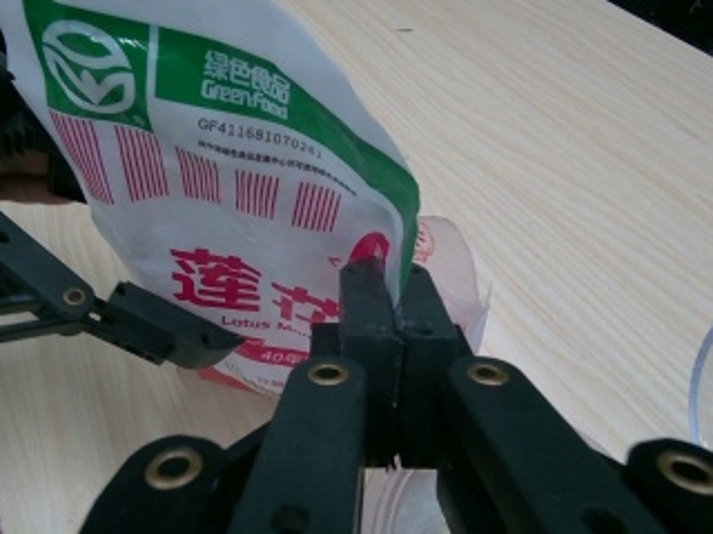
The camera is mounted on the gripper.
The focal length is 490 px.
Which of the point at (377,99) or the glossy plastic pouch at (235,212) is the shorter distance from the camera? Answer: glossy plastic pouch at (235,212)
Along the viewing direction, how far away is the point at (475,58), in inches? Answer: 16.5
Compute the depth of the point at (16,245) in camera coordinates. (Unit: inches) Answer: 4.8
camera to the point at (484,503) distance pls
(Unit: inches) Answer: 2.6
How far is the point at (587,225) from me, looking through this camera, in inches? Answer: 12.2
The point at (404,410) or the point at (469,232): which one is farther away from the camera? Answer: point at (469,232)
